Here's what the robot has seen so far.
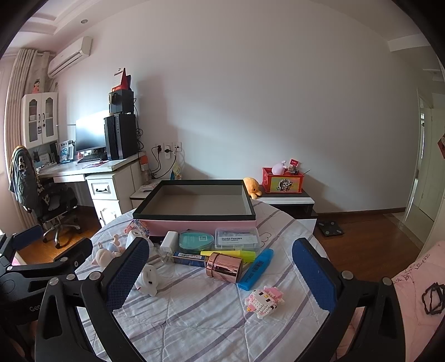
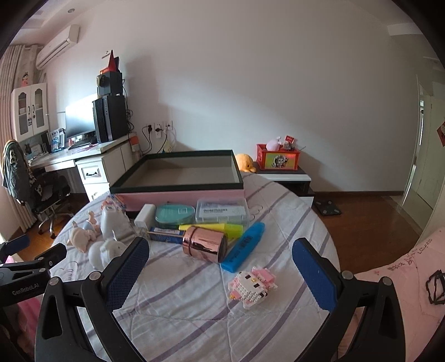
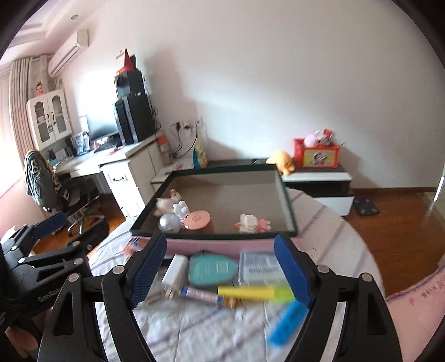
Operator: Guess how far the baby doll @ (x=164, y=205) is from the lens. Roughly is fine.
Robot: 351mm
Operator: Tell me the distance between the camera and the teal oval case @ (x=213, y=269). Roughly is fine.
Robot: 224mm
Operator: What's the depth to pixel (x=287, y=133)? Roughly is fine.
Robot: 1236mm
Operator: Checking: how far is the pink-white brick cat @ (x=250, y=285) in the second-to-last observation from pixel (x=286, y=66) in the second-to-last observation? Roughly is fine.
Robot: 1602mm
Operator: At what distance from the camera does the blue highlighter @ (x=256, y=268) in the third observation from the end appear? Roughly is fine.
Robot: 271mm
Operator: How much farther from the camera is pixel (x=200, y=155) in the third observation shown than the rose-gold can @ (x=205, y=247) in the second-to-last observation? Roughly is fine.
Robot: 1090mm
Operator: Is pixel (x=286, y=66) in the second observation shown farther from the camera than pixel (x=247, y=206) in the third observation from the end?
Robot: Yes
